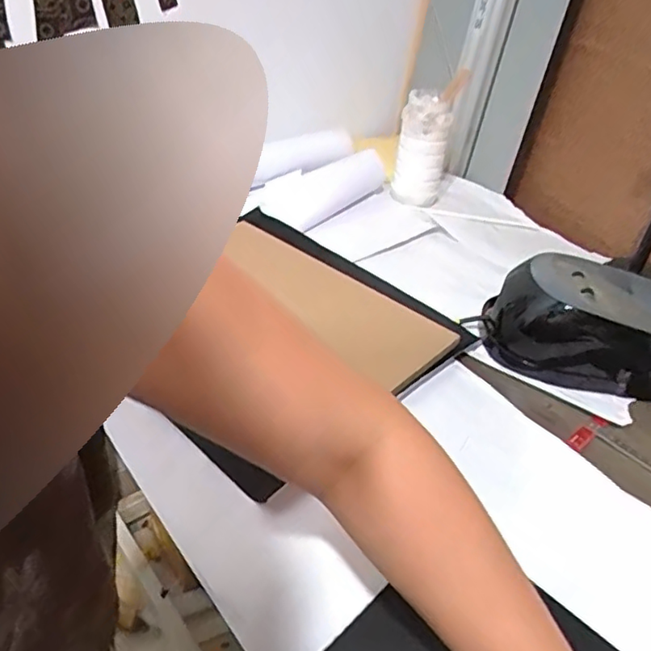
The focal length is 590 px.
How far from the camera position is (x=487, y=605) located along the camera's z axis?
327 millimetres

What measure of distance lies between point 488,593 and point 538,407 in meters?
0.318

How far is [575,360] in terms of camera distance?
2.118ft

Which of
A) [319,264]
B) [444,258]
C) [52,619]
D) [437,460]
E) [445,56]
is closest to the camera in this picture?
[52,619]

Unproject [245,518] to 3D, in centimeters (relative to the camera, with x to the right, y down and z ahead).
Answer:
(-6.3, 15.3, 47.1)

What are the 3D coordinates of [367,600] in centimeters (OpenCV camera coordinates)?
(3.0, 19.8, 42.9)

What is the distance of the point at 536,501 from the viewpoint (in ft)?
1.983

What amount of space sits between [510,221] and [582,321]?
1.192 feet

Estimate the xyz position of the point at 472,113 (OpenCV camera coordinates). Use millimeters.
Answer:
(274, -395, 1106)

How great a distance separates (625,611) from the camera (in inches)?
21.53

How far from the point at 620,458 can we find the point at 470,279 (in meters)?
0.331

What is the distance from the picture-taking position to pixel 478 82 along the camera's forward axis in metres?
1.067

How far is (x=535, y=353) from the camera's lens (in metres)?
0.660

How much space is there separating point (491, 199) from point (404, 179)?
0.511 ft

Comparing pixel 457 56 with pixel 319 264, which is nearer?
pixel 319 264

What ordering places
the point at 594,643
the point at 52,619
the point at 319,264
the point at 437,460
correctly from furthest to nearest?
the point at 319,264 → the point at 594,643 → the point at 437,460 → the point at 52,619

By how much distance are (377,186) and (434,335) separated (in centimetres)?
44.4

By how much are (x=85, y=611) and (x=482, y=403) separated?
46.5cm

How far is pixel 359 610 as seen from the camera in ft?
1.382

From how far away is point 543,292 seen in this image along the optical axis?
65.2 cm

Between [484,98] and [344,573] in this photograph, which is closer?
[344,573]

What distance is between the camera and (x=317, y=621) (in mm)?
406

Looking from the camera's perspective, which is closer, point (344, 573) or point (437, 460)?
point (437, 460)
